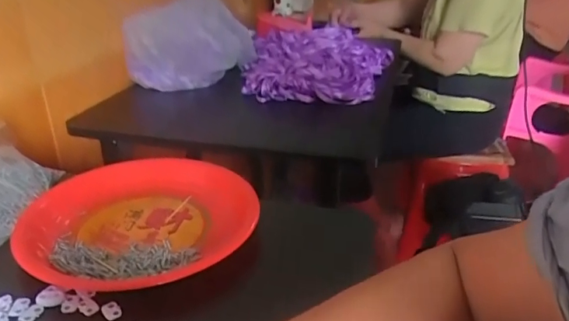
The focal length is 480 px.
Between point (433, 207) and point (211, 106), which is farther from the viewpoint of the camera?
point (433, 207)

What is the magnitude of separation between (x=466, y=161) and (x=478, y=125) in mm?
121

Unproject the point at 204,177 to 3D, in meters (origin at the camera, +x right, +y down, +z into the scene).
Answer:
(-0.094, 0.020, 0.559)

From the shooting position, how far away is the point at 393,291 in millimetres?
329

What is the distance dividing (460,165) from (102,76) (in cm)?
100.1

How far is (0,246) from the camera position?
46.6 cm

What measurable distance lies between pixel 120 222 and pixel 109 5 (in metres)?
0.495

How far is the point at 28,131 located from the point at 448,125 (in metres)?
0.998

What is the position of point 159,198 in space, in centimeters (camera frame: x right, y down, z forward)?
(-14.1, 4.3, 53.6)

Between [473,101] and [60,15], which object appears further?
[473,101]

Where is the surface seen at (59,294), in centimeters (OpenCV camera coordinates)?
(-18.8, 11.2, 39.6)

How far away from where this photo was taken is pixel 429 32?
1417 mm

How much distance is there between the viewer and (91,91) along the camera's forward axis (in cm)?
100.6

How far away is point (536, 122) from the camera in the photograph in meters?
1.842

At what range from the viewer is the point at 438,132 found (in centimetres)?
127.9

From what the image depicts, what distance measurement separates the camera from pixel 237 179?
537 mm

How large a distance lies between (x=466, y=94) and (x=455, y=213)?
434mm

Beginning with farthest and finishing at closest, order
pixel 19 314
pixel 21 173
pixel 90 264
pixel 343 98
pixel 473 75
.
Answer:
pixel 473 75
pixel 343 98
pixel 21 173
pixel 90 264
pixel 19 314

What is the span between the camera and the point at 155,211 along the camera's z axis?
507 millimetres

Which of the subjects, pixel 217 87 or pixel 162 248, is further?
pixel 217 87

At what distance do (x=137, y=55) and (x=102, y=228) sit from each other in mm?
435

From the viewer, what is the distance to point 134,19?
2.511ft

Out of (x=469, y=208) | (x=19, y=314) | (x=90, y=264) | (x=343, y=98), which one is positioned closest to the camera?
(x=19, y=314)
